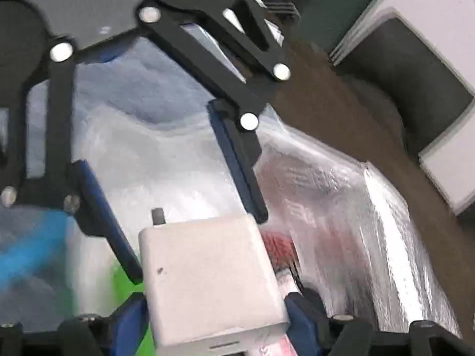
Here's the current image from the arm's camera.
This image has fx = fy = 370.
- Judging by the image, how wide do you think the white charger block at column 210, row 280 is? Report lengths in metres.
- I'd put it at 0.045 metres.
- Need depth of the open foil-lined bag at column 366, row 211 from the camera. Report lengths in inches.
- I'd say 14.3 inches.
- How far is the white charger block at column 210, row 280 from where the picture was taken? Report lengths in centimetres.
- Its depth is about 12.5 centimetres.
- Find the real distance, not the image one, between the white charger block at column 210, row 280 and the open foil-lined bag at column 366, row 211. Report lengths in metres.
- About 0.288 metres apart.
